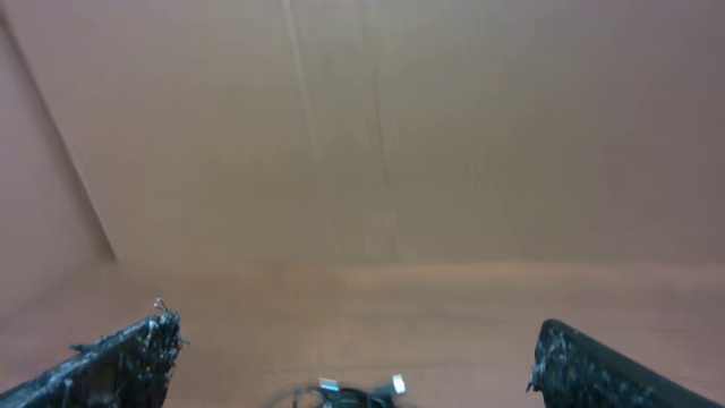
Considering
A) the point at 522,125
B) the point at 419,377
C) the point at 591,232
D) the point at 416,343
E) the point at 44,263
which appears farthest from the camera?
the point at 44,263

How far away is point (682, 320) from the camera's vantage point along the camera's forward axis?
51.6cm

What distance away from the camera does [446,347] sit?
551mm

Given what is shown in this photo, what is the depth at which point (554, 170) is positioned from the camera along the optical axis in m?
0.635

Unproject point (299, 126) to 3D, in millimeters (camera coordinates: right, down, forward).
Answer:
(-120, -152, 738)

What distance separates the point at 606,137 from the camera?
0.592 meters

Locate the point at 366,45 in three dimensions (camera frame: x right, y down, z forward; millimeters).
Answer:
(12, -272, 640)

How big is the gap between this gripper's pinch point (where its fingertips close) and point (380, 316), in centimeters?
57.0

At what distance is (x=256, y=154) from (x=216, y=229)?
0.248m

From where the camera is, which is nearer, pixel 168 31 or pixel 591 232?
pixel 591 232

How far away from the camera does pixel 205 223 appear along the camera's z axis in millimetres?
919

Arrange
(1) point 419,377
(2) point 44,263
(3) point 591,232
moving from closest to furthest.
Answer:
(1) point 419,377 < (3) point 591,232 < (2) point 44,263

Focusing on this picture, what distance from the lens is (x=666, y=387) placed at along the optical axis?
2.46 inches

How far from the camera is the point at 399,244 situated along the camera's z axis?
783 mm

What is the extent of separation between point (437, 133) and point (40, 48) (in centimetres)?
93.5

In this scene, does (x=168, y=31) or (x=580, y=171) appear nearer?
(x=580, y=171)

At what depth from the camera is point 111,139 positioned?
89.8 cm

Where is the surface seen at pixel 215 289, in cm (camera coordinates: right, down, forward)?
(-32.1, 19.6, 82.0)

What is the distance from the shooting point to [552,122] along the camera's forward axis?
606 mm

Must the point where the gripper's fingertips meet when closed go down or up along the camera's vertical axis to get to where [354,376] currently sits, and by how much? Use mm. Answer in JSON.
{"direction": "down", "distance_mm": 219}

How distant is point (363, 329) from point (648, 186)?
53.2 cm

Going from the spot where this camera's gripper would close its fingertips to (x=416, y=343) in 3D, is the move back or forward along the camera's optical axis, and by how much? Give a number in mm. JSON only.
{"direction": "forward", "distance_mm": 472}

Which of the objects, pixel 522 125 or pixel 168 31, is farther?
pixel 168 31

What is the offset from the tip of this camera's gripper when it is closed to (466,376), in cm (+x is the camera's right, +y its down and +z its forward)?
(14.6, 20.3, 40.3)

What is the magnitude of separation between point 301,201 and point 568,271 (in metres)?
0.539

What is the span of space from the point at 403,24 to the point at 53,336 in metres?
0.931

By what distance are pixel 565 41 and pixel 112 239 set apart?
1191 mm
